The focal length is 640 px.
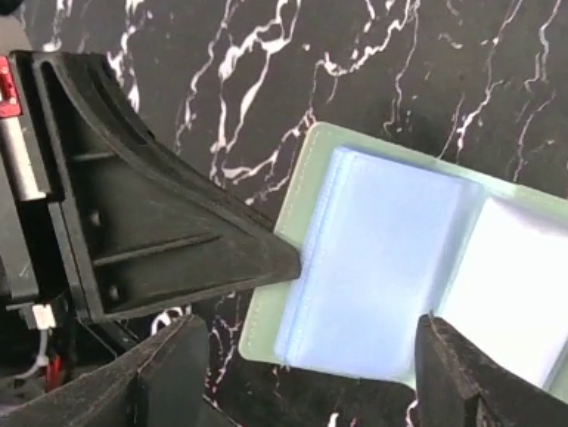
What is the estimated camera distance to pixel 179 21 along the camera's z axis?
41.5 centimetres

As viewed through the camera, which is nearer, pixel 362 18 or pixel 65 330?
pixel 362 18

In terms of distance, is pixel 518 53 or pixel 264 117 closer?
pixel 518 53

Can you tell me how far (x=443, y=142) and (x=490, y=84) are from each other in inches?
1.28

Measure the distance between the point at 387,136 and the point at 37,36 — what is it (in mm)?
333

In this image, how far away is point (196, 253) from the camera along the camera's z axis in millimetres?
257

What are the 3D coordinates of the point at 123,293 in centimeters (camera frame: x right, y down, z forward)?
(-6.2, 3.2, 25.6)

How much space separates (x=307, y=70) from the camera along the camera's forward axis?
346 mm

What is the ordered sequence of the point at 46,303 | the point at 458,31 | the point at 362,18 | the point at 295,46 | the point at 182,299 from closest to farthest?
the point at 46,303, the point at 182,299, the point at 458,31, the point at 362,18, the point at 295,46

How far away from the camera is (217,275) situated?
0.848 feet

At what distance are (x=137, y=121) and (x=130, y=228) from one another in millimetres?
47

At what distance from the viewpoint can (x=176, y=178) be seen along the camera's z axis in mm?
252

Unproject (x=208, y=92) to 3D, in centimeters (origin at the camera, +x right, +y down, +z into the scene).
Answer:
(-4.4, -7.2, 39.4)

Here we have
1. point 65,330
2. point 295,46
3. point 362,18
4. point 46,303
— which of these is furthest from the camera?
point 65,330

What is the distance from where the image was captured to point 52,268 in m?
0.245

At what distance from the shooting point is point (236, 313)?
14.44 inches

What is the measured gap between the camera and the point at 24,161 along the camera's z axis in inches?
9.07

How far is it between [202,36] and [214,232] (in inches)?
7.36

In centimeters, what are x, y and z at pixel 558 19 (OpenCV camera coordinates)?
(11.5, -8.1, 26.2)

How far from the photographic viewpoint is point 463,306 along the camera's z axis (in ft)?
0.880

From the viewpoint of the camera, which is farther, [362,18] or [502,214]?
[362,18]

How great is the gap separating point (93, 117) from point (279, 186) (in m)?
0.137

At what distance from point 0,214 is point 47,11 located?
0.334 meters
